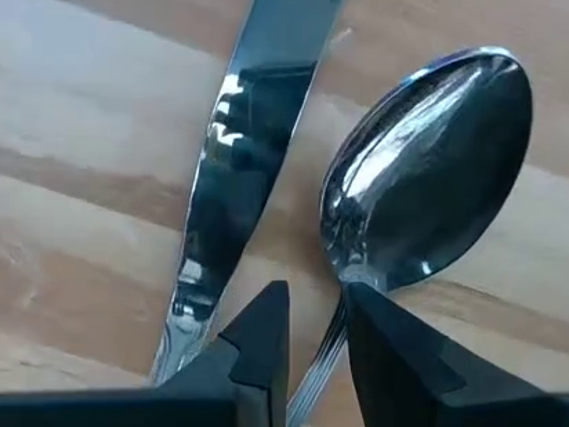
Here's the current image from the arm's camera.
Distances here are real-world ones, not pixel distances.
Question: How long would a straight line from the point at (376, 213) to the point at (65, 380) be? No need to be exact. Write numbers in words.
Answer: Nine centimetres.

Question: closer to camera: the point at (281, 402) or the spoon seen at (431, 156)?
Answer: The point at (281, 402).

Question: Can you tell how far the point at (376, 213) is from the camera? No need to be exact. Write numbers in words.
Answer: Ten centimetres.

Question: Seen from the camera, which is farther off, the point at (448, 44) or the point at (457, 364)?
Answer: The point at (448, 44).

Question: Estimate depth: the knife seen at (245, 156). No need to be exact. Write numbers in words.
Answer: Ten centimetres.

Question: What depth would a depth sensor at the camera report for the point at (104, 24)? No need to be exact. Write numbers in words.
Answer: Ten centimetres.

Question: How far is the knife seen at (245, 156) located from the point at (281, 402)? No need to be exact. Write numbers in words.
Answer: Five centimetres.

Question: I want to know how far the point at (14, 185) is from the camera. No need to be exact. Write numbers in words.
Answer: Ten centimetres.

